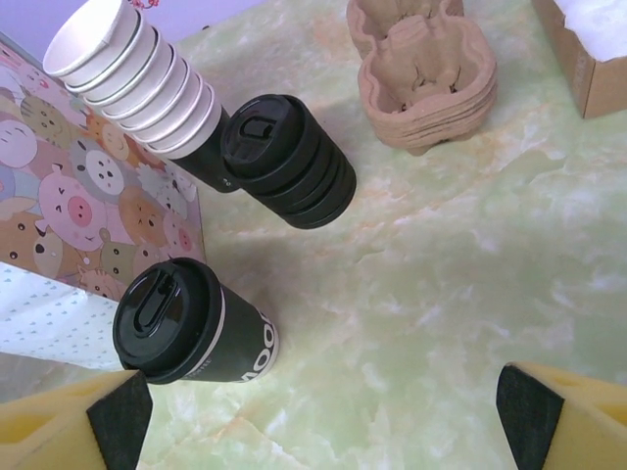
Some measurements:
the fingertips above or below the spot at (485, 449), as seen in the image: Above
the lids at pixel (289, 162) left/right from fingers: Left by 2.3 centimetres
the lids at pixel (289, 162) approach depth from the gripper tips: 22.9 centimetres
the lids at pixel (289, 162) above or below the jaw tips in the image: Above
